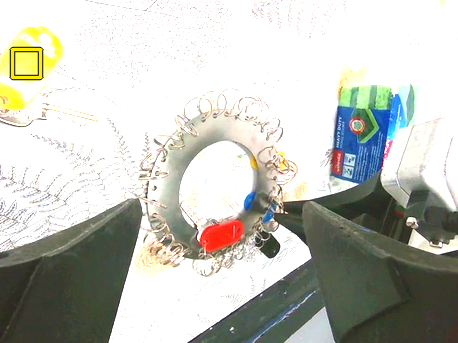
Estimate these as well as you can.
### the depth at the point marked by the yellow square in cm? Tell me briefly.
Maybe 14.6 centimeters.

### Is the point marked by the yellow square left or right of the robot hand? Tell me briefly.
My answer: left.

